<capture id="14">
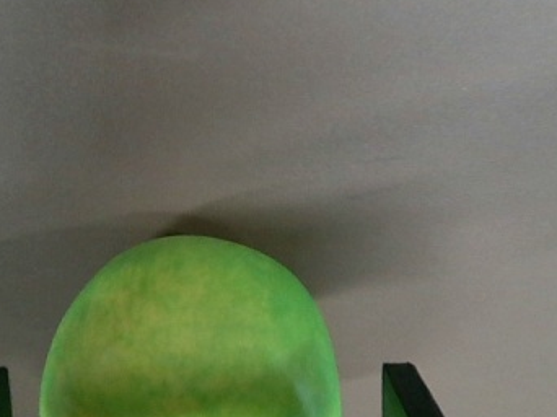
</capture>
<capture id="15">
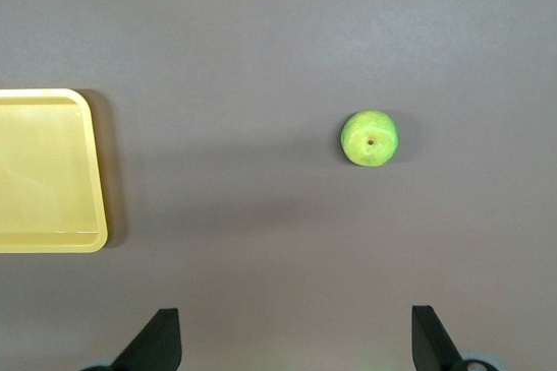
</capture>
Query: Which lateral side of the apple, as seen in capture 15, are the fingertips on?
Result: Left.
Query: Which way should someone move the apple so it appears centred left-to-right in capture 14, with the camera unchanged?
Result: Right.
